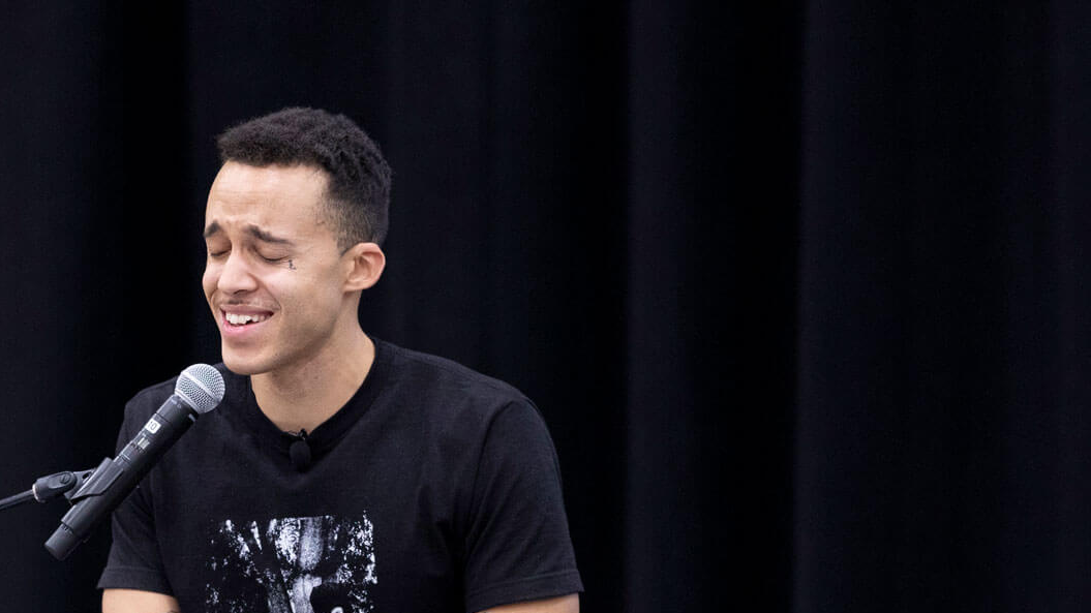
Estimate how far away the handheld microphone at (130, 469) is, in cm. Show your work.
Edge pixels: (218, 369), (49, 554)
Physical size parallel to the image plane ≈ 27.5 cm
Size in the image = sqrt((218 - 49)^2 + (554 - 369)^2) = 251 px
Focal length ≈ 11980 px
Distance = focal length * physical size / size in the image = 11980 * 27.5 / 251 = 1312.5 cm
